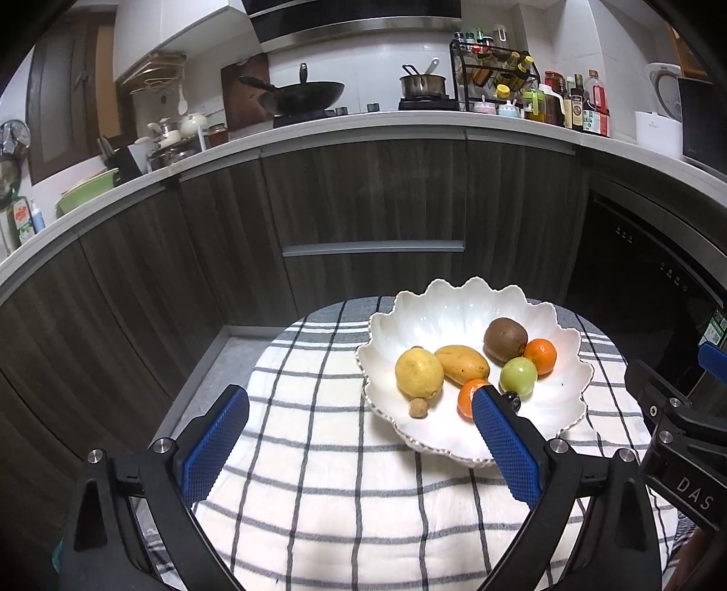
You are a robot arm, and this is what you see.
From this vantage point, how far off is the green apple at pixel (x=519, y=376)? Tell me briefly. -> Approximately 11.0 in.
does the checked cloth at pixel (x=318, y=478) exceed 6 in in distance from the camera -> yes
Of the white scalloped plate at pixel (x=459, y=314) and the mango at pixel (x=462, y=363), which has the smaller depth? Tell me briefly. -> It's the mango.
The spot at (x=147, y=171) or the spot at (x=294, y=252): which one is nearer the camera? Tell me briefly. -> That would be the spot at (x=294, y=252).
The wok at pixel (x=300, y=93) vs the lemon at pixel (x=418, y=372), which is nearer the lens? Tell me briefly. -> The lemon is the nearer one.
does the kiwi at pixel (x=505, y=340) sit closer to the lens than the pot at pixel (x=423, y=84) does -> yes
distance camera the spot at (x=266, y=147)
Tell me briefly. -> Roughly 27.8 in.
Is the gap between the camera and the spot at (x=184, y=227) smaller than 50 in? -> yes
